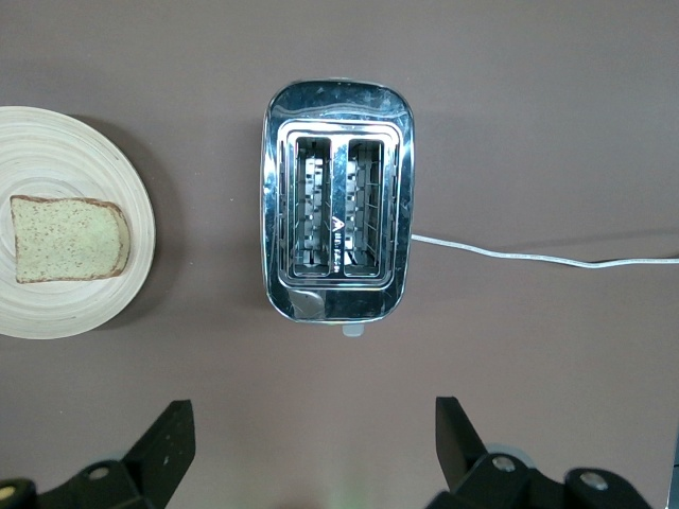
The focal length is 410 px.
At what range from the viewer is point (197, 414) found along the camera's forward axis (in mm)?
637

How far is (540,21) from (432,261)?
1.204ft

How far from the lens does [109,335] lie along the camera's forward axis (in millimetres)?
607

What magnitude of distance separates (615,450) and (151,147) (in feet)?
2.94

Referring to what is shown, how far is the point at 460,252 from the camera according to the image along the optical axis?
61.9 cm

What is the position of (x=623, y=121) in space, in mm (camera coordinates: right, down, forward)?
(416, -199, 600)

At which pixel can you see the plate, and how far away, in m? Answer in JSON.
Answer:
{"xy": [75, 308], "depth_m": 0.569}

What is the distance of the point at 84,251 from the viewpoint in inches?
21.70

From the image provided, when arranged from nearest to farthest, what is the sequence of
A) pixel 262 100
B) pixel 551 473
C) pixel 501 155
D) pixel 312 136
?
pixel 312 136 → pixel 262 100 → pixel 501 155 → pixel 551 473

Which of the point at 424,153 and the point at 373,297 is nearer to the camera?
the point at 373,297

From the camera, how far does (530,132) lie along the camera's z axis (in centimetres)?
59.3

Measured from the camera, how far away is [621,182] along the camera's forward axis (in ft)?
2.02

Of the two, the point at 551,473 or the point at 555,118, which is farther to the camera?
the point at 551,473

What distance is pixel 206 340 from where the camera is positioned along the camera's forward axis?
0.62 m

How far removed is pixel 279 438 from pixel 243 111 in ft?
1.64

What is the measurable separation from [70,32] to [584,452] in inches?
39.76

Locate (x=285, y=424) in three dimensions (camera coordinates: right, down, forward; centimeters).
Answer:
(-8.9, 26.8, 65.1)

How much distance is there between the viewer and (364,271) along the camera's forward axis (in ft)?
1.46
